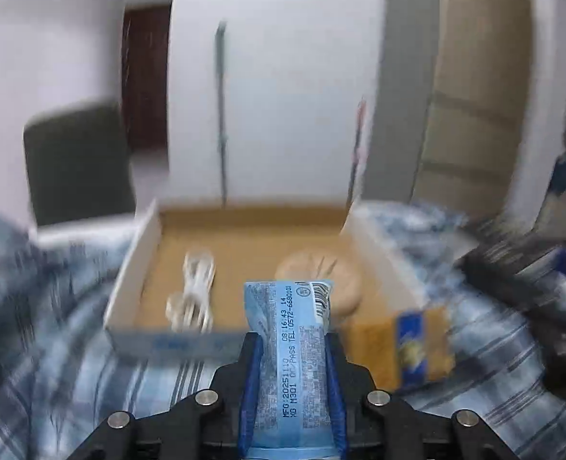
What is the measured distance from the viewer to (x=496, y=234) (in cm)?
12.6

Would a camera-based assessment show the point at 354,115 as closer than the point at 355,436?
No

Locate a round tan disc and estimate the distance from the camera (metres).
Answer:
(344, 286), 0.261 metres

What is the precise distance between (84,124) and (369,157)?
1.263 metres

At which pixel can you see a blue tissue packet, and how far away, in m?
(295, 354), 0.108 m

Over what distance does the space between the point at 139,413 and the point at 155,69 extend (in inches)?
162.17

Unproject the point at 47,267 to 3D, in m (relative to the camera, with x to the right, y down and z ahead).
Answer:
(-0.206, 0.025, 0.198)

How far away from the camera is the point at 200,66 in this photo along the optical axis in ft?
3.741

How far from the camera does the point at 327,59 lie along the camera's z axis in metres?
1.200

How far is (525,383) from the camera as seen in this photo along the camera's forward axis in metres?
0.170

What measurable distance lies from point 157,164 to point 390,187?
3.048 metres

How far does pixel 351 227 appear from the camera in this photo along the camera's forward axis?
14.17 inches

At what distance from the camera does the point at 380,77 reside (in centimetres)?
122.9

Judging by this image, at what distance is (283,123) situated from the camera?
1.324m

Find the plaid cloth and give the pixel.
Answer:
(27,349)

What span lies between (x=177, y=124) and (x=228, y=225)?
1097 mm

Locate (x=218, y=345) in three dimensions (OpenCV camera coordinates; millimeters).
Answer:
(-46, 79, 192)

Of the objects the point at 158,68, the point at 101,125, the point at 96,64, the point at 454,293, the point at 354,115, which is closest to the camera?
the point at 454,293

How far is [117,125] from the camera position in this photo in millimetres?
837

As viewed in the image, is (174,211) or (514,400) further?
(174,211)
